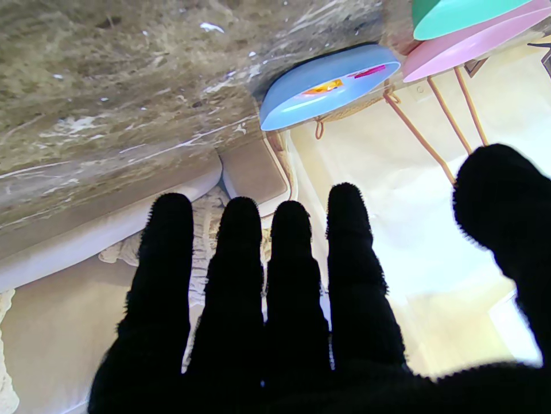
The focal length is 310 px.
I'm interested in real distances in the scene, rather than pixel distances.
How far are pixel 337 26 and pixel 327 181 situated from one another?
0.422 metres

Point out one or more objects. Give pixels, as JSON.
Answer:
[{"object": "blue dish", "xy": [325, 87]}]

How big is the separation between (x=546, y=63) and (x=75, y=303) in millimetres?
1043

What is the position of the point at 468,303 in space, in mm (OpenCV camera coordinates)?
(379, 190, 611)

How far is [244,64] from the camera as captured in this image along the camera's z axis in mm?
213

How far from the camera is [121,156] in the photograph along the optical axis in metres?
0.321

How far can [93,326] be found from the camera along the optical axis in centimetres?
48.3

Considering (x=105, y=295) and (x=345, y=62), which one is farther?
(x=105, y=295)

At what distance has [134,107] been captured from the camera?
215mm

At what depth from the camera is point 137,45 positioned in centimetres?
14.8

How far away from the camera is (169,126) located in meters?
0.284

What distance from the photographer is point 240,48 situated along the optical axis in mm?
187

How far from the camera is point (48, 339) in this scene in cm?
47.3

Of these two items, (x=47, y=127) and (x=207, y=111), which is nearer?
(x=47, y=127)

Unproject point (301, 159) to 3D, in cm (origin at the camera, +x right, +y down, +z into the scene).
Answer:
(5.3, -9.4, 62.1)

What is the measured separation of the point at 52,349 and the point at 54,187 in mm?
284

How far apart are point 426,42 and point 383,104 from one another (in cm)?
37.7

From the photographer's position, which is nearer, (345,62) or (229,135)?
(345,62)
